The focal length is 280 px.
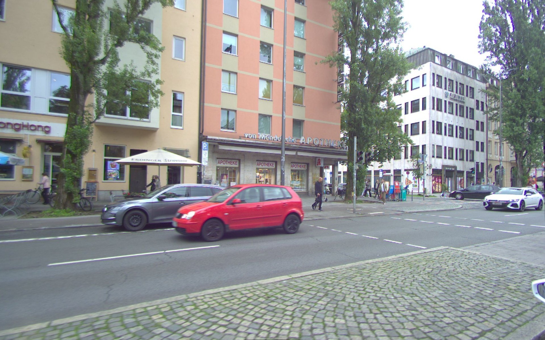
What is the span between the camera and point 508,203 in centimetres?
1683

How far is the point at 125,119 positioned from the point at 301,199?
13541mm

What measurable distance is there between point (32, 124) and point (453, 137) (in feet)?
162

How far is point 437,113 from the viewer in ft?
134

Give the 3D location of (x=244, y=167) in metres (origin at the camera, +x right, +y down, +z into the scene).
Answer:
(-2.39, -0.33, 22.15)

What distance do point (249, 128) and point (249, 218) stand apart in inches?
605

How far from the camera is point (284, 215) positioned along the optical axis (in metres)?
8.25

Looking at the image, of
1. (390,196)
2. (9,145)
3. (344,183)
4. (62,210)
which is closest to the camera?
(62,210)

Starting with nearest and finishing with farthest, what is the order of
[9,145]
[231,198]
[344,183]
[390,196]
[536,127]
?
[231,198], [9,145], [344,183], [390,196], [536,127]

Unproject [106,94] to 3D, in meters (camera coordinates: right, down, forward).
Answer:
(-7.51, -3.36, 12.50)

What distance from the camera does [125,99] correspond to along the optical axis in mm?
14008

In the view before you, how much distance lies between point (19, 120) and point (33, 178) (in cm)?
316

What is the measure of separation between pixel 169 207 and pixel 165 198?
303mm

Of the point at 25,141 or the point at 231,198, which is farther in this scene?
the point at 25,141

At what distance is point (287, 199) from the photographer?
27.7 ft

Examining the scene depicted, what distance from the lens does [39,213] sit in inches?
433

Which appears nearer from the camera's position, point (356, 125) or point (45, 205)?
point (45, 205)

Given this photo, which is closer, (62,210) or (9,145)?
(62,210)

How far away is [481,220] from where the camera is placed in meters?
11.3

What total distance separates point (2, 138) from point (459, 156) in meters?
53.0

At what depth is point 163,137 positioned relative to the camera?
1925 cm

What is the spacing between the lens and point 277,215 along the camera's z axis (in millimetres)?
8129

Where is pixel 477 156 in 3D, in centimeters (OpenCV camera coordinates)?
(3402, -249, 4685)
